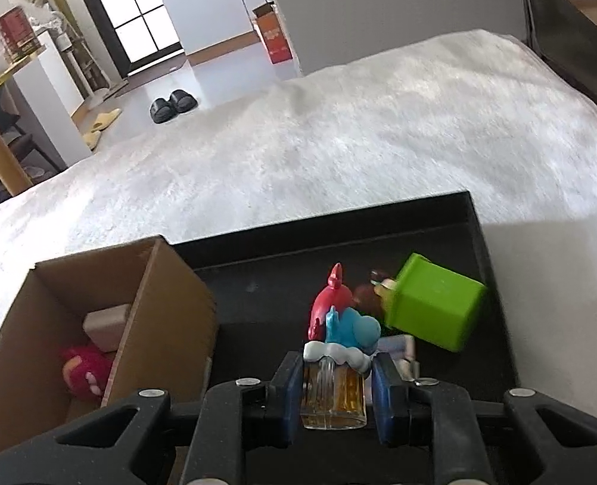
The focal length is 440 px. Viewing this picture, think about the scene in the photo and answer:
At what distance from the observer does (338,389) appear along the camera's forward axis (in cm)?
12.1

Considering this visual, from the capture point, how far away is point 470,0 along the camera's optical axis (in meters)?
1.409

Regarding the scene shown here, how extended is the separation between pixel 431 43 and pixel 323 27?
0.994 m

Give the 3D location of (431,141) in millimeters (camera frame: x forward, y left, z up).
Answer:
(456, -142, 110)

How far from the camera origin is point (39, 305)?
33.9 cm

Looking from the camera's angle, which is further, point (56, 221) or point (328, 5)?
point (328, 5)

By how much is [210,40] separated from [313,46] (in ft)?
4.487

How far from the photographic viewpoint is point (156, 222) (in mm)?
534

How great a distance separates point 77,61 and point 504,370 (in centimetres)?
350.8

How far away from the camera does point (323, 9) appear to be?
1.459 m

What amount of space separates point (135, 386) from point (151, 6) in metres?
3.347

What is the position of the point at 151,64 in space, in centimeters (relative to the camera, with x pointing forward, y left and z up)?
(315.1, 117.4, 138.5)

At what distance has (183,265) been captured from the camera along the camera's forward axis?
12.18 inches

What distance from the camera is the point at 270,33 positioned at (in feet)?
6.835

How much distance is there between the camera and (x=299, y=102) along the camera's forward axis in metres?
0.639

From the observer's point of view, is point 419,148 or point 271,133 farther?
point 271,133

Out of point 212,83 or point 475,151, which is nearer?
point 475,151

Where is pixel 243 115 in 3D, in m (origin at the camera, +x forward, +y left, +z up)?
(0.679, 0.089, 0.199)

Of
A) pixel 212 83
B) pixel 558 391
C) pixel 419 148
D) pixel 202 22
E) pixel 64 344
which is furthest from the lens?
pixel 202 22

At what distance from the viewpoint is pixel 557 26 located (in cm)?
57.4

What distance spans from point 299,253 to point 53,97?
192.3cm

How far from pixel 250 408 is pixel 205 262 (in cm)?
32.7

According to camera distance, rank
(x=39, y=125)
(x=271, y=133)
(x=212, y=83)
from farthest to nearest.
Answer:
(x=212, y=83), (x=39, y=125), (x=271, y=133)
